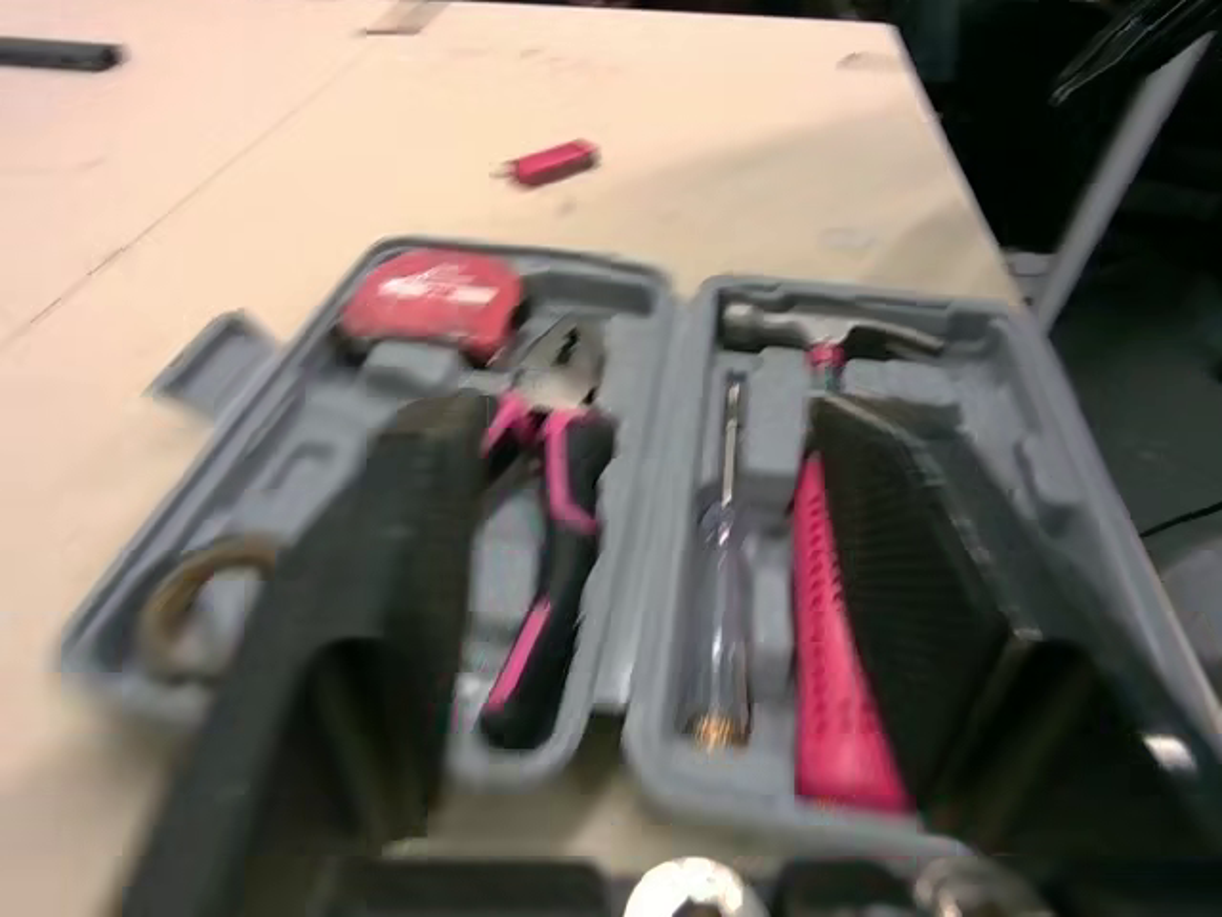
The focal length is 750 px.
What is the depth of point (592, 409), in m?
0.220
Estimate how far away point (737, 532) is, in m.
0.208
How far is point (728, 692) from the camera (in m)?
0.171
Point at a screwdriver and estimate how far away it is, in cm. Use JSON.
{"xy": [718, 721], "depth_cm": 16.5}
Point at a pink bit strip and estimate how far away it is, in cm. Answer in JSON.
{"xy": [506, 682], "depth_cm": 15.8}
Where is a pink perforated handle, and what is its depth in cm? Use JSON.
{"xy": [842, 749], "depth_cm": 14.8}
